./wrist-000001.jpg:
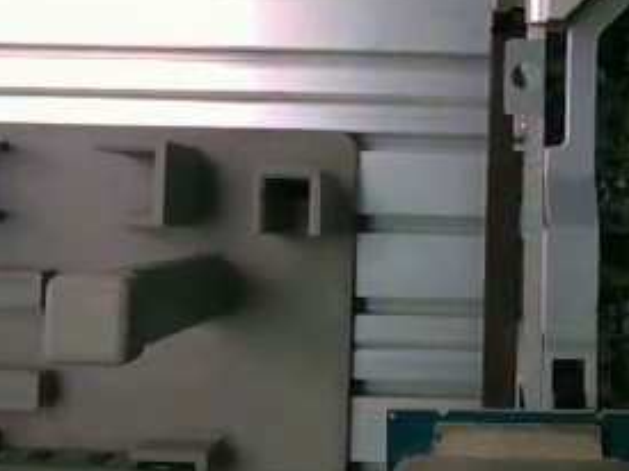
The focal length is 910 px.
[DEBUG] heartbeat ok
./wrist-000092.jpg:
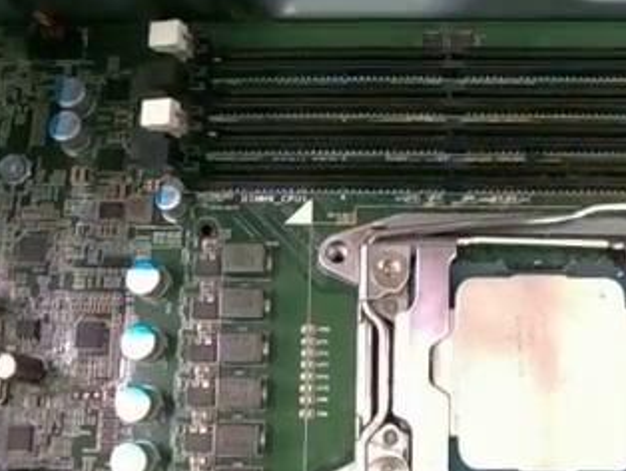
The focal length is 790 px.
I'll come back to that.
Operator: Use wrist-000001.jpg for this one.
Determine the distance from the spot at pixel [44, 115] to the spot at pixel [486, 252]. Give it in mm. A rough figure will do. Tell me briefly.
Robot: About 228 mm apart.
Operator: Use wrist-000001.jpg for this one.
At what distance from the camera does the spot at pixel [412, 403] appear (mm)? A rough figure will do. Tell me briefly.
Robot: Close to 442 mm.
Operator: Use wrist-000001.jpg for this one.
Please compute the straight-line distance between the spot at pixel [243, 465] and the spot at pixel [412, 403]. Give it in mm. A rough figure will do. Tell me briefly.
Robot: Roughly 85 mm in a straight line.
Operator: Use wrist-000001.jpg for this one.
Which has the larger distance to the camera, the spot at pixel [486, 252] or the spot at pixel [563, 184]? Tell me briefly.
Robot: Farther: the spot at pixel [486, 252]
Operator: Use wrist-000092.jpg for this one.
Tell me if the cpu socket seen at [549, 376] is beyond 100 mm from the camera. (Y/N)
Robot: Y
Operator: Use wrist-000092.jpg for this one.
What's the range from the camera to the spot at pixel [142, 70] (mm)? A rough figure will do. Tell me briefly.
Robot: Somewhere near 201 mm.
